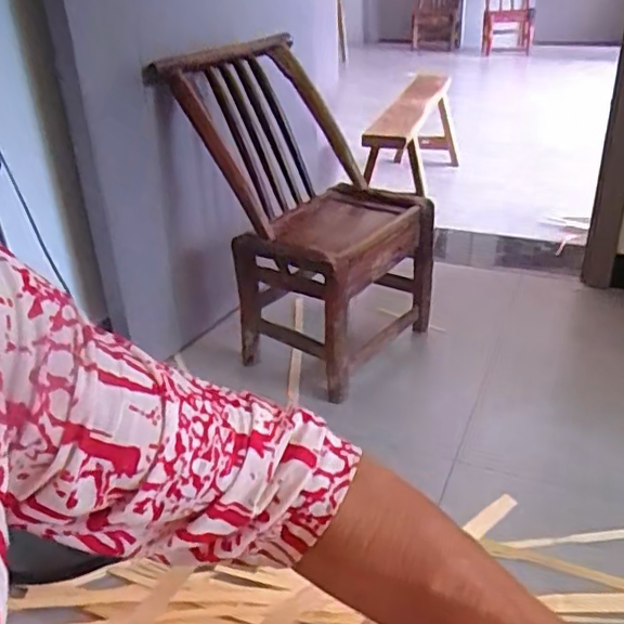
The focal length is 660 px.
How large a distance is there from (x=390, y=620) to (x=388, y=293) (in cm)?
129.6

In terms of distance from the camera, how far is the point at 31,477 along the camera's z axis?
0.904 feet

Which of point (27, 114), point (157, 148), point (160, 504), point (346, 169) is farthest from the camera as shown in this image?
point (346, 169)

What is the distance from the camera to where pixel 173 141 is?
4.428 ft

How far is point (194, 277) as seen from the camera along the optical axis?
150.4 centimetres

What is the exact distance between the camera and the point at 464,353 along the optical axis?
1.543 metres

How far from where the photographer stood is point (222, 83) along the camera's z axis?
1416 mm

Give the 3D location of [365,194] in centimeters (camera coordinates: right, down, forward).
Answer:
(12.5, -27.5, 153.4)

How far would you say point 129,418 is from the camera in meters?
0.287

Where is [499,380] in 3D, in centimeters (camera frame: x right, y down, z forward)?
(42.1, 15.4, 147.1)

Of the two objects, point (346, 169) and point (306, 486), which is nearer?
point (306, 486)

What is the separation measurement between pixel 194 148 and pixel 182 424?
3.610ft

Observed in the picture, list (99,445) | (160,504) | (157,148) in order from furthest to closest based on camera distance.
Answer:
(157,148) > (160,504) > (99,445)

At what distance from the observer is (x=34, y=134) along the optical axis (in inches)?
47.31

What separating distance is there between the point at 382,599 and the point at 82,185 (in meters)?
1.081

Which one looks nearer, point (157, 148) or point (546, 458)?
point (546, 458)

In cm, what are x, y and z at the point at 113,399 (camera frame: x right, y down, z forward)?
(-8.6, 3.8, 28.4)

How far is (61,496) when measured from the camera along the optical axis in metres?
0.276

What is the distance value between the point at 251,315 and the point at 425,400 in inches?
17.16

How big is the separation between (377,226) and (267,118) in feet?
1.132

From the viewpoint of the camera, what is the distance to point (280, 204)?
4.870ft

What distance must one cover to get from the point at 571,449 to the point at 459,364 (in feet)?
1.218

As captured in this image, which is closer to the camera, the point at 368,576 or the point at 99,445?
the point at 99,445
